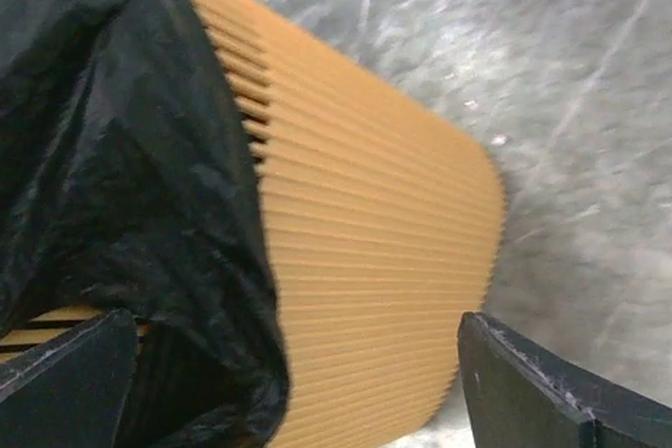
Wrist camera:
Input: Along the gripper's forward direction, how far do the fingertips have left to the trash bin seen at column 379, row 181? No need to be exact.
Output: 10 centimeters.
Input: How far do I shift left or right to line up with the trash bin seen at column 379, row 181? No need to be exact.
Output: Right 3 centimeters.
